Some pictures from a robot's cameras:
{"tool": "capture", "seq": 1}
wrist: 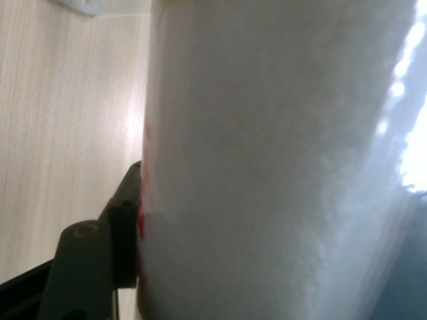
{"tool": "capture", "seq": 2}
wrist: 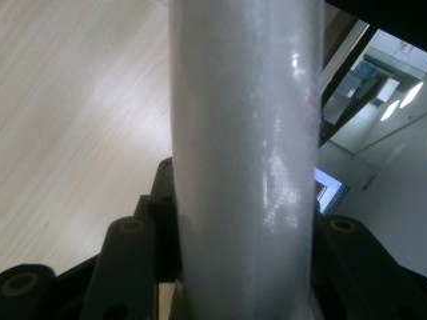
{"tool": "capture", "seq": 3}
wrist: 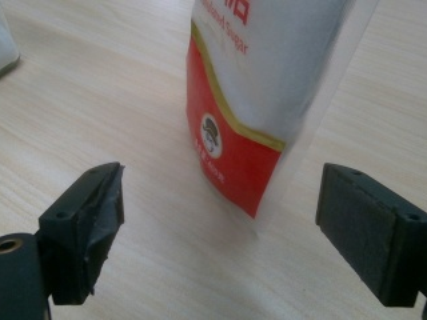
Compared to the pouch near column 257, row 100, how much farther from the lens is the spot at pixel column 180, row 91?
4.9 in
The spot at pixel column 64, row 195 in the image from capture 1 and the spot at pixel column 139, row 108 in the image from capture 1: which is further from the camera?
the spot at pixel column 139, row 108 in the image from capture 1
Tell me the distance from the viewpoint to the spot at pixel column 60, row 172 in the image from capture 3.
6.5 in
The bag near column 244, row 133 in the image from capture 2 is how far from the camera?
2.5 in
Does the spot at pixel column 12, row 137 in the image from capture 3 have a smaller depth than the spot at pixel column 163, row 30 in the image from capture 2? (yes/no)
yes
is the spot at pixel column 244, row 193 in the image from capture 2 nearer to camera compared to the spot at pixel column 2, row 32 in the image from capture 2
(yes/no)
yes
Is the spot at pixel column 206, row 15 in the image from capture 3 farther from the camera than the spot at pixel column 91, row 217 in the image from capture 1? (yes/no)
no
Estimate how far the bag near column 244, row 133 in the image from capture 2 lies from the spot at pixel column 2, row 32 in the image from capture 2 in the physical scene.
6.6 in
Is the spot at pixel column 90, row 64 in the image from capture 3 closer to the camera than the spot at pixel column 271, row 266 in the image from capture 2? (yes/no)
no
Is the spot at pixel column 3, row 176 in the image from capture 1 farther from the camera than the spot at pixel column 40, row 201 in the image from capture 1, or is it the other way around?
the spot at pixel column 40, row 201 in the image from capture 1
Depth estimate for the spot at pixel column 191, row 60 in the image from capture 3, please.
6.1 in
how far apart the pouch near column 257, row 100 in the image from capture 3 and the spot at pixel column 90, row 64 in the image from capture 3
7.5 in
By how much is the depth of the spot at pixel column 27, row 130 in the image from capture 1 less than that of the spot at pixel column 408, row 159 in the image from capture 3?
2.3 in
